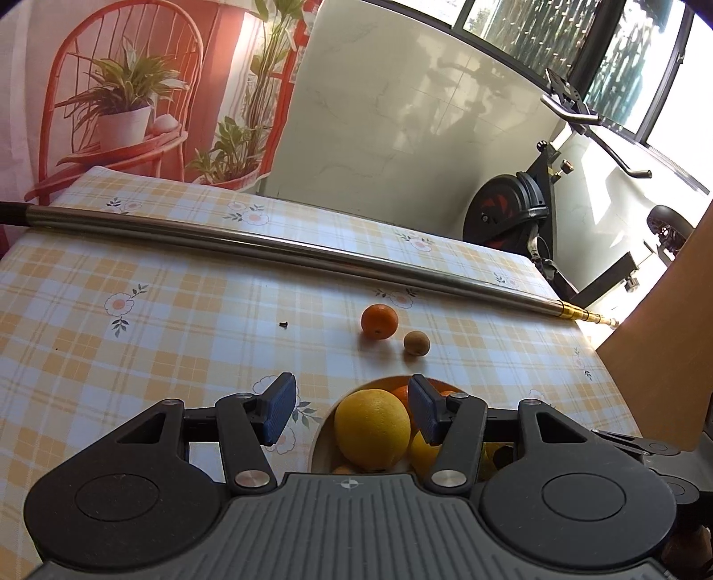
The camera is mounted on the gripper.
is pixel (264, 274) closer than 16 centimeters to the camera
(Y/N)
N

Is pixel (497, 183) more remote from the camera than pixel (307, 319)? (Y/N)
Y

Estimate how far from the lens pixel (135, 411) is. Give it in cm.
20.6 centimeters

